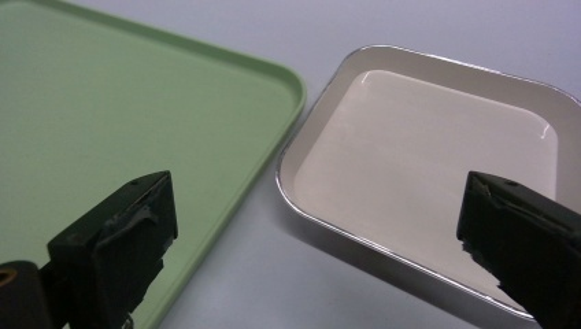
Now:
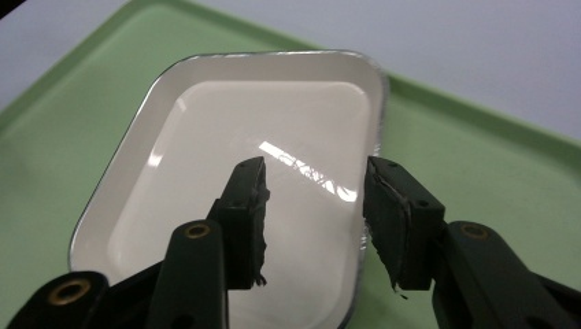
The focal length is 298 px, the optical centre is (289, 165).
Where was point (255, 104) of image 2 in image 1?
[105, 64]
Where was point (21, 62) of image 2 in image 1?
out of view
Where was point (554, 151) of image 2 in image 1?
[278, 75]
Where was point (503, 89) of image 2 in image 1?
[266, 53]
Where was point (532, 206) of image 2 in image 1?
[267, 102]
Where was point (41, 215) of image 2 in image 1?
out of view
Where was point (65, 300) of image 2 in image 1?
on the gripper
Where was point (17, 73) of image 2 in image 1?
out of view
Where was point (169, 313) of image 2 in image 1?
on the gripper
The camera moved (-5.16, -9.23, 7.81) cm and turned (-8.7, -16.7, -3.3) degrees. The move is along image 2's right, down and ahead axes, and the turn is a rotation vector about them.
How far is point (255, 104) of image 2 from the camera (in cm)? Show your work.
Same point in image 1: (105, 64)
Lens distortion: small
With the camera's turn undone = (105, 64) rotated by (8.7, 16.7, 3.3) degrees = (208, 19)
Disparity in y = 19 - 104 = -85 px
Pixels from centre = 19 - 165 = -146 px
Depth = (focal length * move down - pixels from centre * move ahead) / disparity = (298 * (-9.23) - (-146) * 7.81) / (-85) = (-2750.54 - (-1140.26)) / (-85) = -1610.28 / (-85) = 18.9 cm
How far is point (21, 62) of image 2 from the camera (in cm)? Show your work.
Same point in image 1: out of view, so can't triangulate
Depth ≈ 30.5 cm
